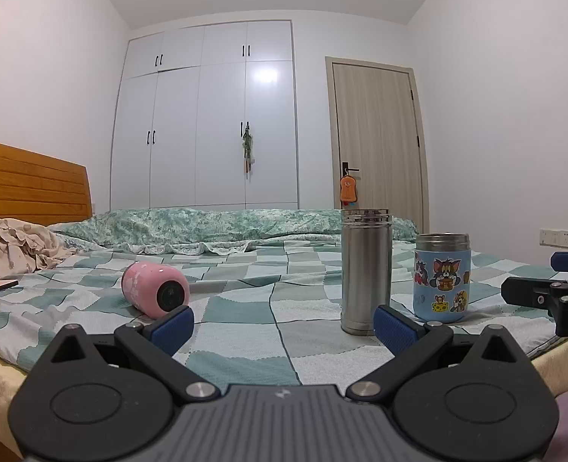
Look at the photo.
From where the picture was taken, the checked sheet located at column 247, row 307 is about 43 centimeters away.
The estimated depth of the pink cup located at column 155, row 290 from the camera is 35 centimeters.
The spot at column 301, row 192 lies at roughly 234 centimeters from the camera.
The nearer to the camera, of the green floral quilt located at column 224, row 224 and the white wardrobe located at column 210, row 128, is the green floral quilt.
